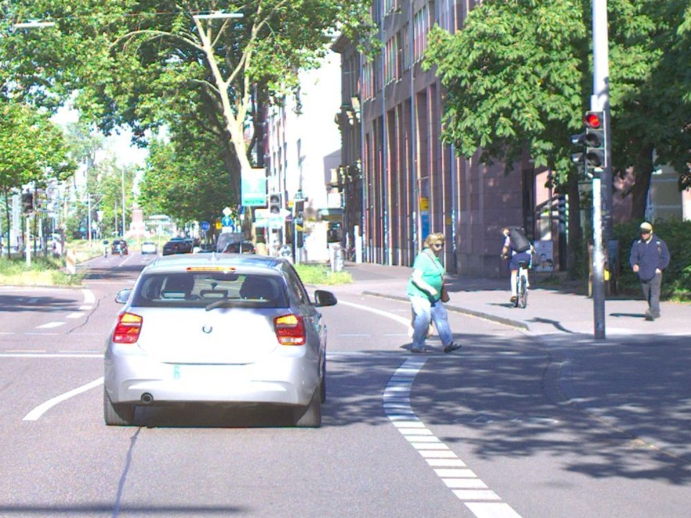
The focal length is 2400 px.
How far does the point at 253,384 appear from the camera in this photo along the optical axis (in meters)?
19.0

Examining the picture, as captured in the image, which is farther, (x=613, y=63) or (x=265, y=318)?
(x=613, y=63)

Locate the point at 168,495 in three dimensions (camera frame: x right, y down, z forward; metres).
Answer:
(-1.07, 1.42, 14.44)

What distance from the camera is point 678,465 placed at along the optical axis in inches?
661

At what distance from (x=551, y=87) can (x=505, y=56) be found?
129 centimetres

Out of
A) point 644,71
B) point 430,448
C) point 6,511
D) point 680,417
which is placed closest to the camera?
point 6,511

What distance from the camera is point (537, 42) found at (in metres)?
55.0

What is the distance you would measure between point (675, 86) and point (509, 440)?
123 ft

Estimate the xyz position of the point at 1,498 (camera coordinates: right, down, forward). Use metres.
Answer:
(-2.05, 1.41, 14.16)

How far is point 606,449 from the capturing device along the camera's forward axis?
1807 cm

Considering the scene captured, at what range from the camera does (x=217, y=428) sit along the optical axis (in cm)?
1958

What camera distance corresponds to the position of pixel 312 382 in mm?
18832

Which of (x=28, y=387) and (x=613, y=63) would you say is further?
(x=613, y=63)

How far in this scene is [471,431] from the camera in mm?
19577

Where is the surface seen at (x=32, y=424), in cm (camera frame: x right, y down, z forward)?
(-256, 135, 1950)

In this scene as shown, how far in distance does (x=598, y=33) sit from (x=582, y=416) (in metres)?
34.6

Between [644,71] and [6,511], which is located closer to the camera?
[6,511]

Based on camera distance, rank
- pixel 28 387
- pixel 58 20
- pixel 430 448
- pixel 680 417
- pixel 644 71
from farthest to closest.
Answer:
1. pixel 58 20
2. pixel 644 71
3. pixel 28 387
4. pixel 680 417
5. pixel 430 448

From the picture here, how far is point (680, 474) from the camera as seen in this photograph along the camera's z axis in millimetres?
16196

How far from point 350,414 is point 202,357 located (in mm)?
2738

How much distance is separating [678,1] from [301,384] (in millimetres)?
32557

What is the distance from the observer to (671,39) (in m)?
50.5

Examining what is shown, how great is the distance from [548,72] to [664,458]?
38.5 metres
